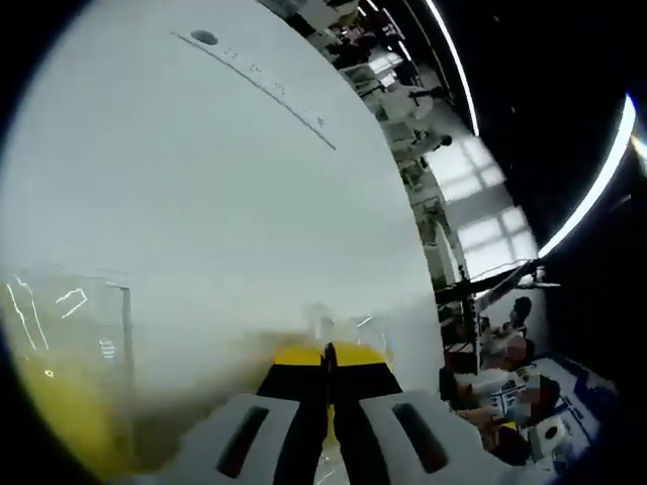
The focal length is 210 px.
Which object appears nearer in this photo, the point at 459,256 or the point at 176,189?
the point at 176,189

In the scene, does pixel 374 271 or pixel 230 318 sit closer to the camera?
pixel 230 318

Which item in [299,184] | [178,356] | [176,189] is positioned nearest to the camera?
[178,356]

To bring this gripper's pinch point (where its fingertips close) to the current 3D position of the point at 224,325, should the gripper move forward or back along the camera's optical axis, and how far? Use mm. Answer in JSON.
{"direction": "back", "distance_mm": 27}

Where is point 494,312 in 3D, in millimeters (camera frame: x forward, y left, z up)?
(2974, -3162, -1323)

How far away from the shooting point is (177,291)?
3.25 inches

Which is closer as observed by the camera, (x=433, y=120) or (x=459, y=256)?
(x=459, y=256)

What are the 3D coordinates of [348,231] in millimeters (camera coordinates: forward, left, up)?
(240, -23, 12)

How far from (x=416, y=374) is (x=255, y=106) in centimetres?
42.0

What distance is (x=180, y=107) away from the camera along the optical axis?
0.10 meters

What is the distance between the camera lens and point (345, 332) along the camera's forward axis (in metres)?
0.17

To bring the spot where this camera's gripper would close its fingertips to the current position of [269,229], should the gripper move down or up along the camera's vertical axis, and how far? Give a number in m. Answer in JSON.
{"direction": "up", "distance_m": 0.059}

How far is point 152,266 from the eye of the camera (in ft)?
0.25

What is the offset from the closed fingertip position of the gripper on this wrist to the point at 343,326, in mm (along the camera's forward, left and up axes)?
(51, -16, -22)

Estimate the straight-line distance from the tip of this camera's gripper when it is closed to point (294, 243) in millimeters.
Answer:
67

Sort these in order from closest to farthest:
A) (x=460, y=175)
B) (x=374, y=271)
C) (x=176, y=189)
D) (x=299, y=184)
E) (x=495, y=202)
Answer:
(x=176, y=189) → (x=299, y=184) → (x=374, y=271) → (x=495, y=202) → (x=460, y=175)

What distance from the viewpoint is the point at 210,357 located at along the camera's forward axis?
8.4cm

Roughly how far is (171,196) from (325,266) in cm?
13.3

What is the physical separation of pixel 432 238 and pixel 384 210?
430.8 cm

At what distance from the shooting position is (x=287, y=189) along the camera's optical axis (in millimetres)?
176

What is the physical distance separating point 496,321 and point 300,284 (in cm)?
446.8

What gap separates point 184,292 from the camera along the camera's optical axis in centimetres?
8.5

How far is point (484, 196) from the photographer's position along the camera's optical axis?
370.4cm

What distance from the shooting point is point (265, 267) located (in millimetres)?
133

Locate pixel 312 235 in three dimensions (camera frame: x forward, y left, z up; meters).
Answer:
(0.185, 0.013, 0.006)

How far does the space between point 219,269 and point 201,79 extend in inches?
6.51

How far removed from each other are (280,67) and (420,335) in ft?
1.71
